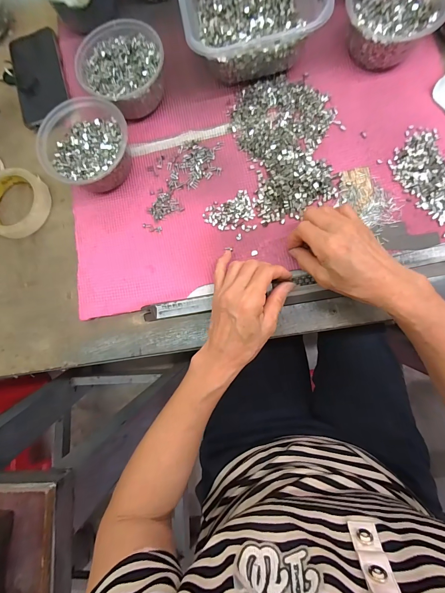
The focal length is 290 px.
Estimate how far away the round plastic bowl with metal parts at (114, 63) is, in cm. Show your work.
Edge pixels: (126, 18), (126, 119)
Actual span ≈ 14.0 cm
Span in the image = 119 − 18 = 101 px
Depth = focal length × actual span ÷ span in the image = 290 × 14.0 ÷ 101 = 40.2 cm
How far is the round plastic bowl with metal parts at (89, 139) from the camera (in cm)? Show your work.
Edge pixels: (93, 96), (93, 193)
Actual span ≈ 12.9 cm
Span in the image = 193 − 96 = 97 px
Depth = focal length × actual span ÷ span in the image = 290 × 12.9 ÷ 97 = 38.6 cm
